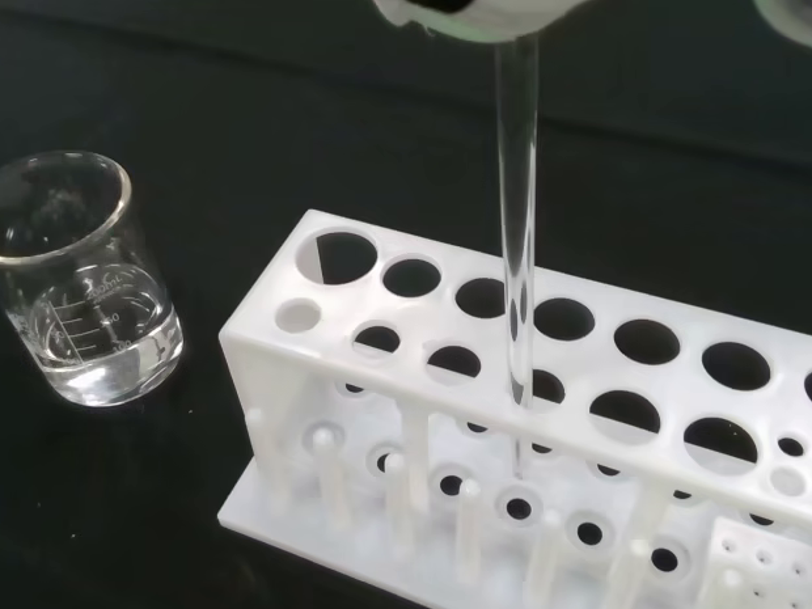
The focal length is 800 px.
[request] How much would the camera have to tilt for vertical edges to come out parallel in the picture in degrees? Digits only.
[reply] 48
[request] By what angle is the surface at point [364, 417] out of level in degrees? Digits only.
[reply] 4
